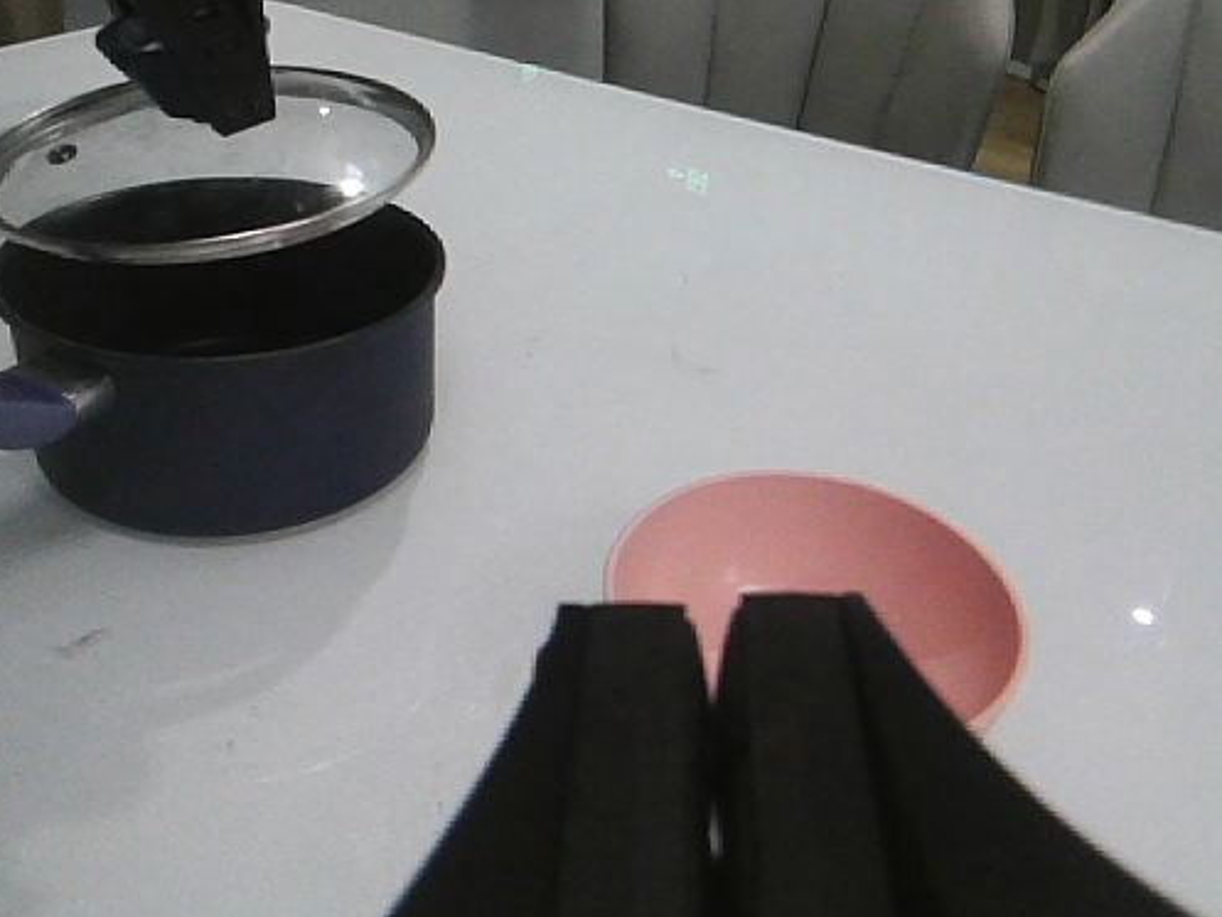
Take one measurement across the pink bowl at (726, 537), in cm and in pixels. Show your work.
Real size ≈ 13.6 cm
Opposite edges: (613, 550), (1024, 623)
Size in the image = √((1024 − 613)² + (623 − 550)²) = 417 px
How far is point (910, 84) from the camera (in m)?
1.350
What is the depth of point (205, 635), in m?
0.426
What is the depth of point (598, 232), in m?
0.765
